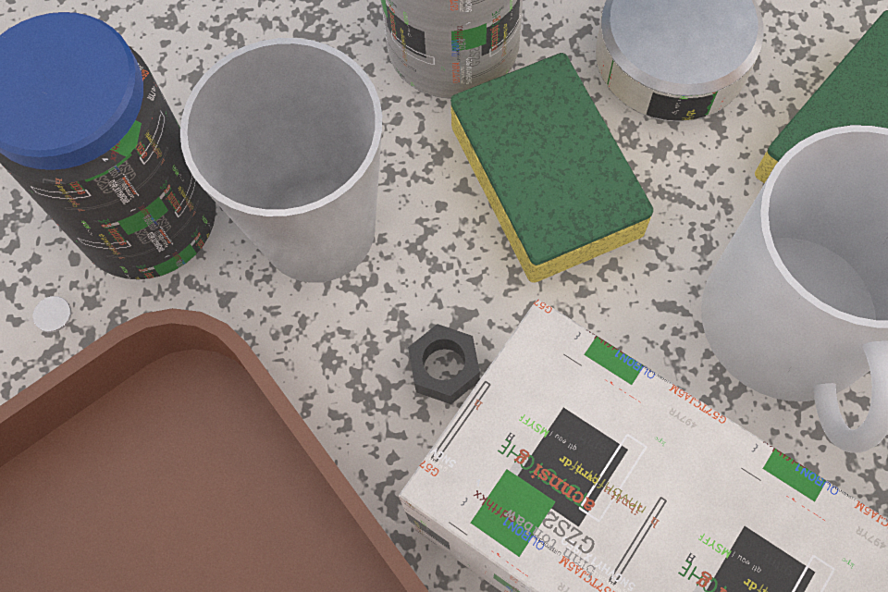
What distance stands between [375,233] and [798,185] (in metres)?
0.211

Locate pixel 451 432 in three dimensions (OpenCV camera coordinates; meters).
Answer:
(0.003, 0.054, 0.402)

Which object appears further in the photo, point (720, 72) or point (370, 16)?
point (370, 16)

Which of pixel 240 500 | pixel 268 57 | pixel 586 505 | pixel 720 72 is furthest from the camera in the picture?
pixel 720 72

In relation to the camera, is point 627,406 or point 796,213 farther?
point 796,213

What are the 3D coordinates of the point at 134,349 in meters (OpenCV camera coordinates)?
(-0.148, 0.025, 0.490)

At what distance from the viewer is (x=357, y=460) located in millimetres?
497

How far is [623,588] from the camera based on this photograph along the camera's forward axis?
380mm

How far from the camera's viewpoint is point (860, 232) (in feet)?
1.621

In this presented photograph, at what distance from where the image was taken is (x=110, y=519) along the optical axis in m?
0.487

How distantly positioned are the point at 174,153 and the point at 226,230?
0.271 ft

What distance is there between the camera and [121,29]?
586mm

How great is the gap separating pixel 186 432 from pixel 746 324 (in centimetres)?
27.0

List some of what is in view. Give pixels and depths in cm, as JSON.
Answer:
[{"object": "sponge", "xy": [549, 166], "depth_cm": 51.4}, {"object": "can", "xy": [678, 54], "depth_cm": 53.0}]

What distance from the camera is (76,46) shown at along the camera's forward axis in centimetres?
42.2

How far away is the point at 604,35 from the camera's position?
1.768 ft

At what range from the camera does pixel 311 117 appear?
496 millimetres

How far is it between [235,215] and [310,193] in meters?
0.108
